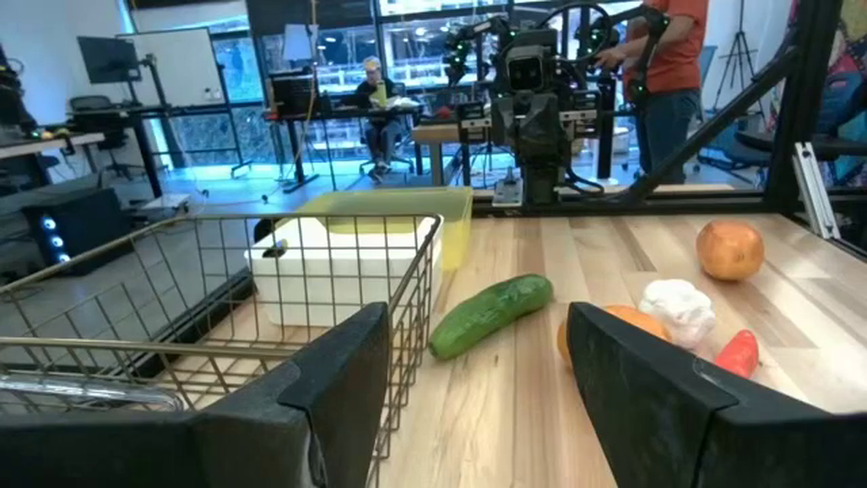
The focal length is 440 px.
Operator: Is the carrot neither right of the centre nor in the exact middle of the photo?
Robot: no
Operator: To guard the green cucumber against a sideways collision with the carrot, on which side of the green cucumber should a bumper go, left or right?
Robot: right
